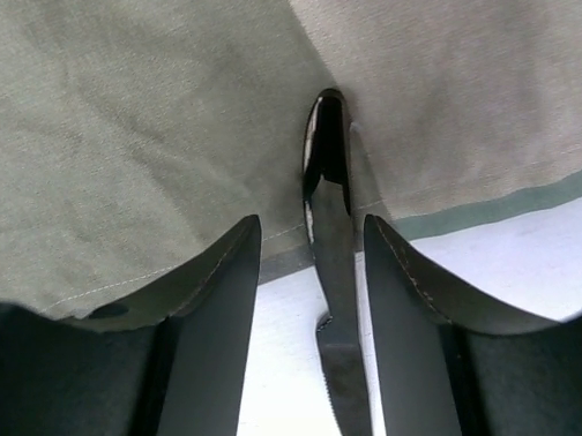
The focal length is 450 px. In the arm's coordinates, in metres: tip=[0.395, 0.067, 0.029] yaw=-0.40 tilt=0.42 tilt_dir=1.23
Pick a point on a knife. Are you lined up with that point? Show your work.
Knife: pixel (327, 192)
Going straight down, the gripper lands at: (310, 212)
Offset right in the image ≈ 0.006 m
Offset up in the image ≈ 0.009 m
Image right, in the arm's axes = (cos(yaw), sin(yaw)) = (cos(-0.40), sin(-0.40)) = (0.921, -0.389)
Image up, in the arm's axes = (-sin(yaw), cos(yaw)) = (0.389, 0.921)
Move = offset right · image right + offset up · image up = 0.006 · (0.921, -0.389) + 0.009 · (0.389, 0.921) = (0.009, 0.006) m
New position = tip + move = (0.395, 0.067) + (0.009, 0.006) = (0.404, 0.073) m
Length of the move = √(0.009² + 0.006²) = 0.011 m
Lined up (within 0.02 m)? 0.011 < 0.02, so yes
